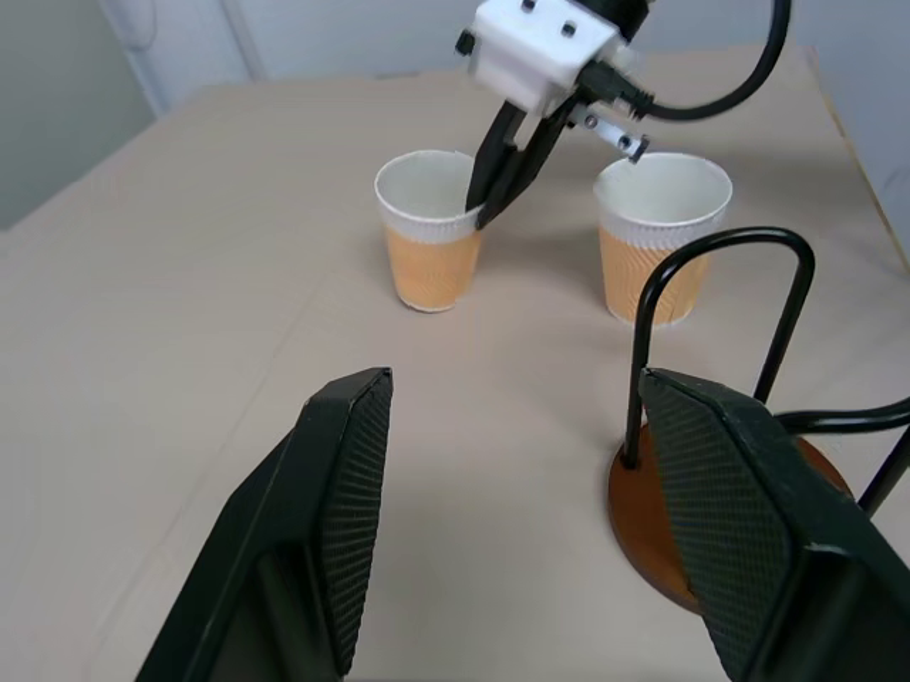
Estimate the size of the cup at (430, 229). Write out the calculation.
True span ≈ 10.7 cm
Edge pixels: (421, 150), (440, 310)
Apparent span = √((440 - 421)² + (310 - 150)²) = 161 px
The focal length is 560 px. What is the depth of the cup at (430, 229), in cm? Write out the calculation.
Distance from the camera = focal length × true span / apparent span = 560 × 10.7 / 161 = 37.2 cm
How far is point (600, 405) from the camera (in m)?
0.32
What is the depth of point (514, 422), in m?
0.32
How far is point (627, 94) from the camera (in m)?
0.24
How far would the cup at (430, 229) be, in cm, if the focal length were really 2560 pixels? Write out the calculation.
Distance from the camera = focal length × true span / apparent span = 2560 × 10.7 / 161 = 170.1 cm
